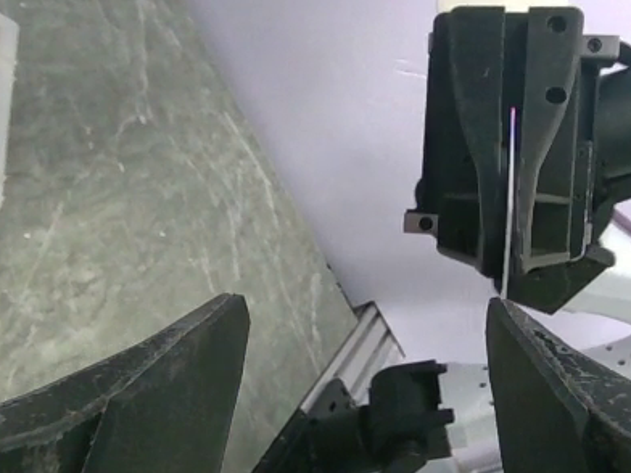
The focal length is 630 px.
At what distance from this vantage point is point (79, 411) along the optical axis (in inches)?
3.28

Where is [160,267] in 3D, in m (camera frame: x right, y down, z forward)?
(-0.131, 0.027, 0.556)

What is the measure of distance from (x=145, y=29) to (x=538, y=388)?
0.687m

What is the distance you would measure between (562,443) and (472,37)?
0.200 metres

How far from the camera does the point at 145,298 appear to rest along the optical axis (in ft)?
1.725

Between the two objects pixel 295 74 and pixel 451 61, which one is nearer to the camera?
pixel 451 61

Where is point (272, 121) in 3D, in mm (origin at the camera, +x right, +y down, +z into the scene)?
(-55, -154, 856)

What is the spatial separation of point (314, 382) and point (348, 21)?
1.438 ft

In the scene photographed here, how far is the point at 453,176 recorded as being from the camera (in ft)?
0.846

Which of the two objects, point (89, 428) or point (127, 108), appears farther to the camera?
point (127, 108)

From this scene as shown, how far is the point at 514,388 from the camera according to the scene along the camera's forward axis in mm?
101

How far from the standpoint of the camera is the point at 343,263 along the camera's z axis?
879mm

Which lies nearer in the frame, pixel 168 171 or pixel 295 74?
pixel 168 171

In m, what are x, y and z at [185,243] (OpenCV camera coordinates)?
(-0.117, 0.007, 0.599)

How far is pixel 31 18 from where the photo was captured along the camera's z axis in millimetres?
556

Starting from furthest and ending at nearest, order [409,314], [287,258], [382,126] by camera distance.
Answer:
[409,314] → [382,126] → [287,258]

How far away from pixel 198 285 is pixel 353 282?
335 mm

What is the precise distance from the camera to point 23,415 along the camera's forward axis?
82 mm

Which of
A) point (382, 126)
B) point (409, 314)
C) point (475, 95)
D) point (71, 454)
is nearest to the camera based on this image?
point (71, 454)

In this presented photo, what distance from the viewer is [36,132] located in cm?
50.6

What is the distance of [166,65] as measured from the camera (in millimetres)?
703

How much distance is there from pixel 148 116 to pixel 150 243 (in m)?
0.146

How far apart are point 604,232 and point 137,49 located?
0.499 meters
